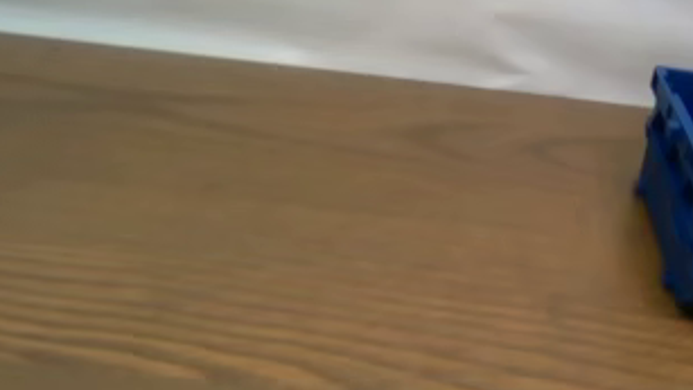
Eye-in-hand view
In the comparison between the surface at column 567, row 361 and the surface at column 12, row 204, the closer to the camera is the surface at column 567, row 361.
Straight-line distance, the surface at column 567, row 361 to the surface at column 12, row 204: 31.7 cm.
The distance separating the surface at column 3, row 109 and the surface at column 292, row 12 is roughly 22.0 cm.
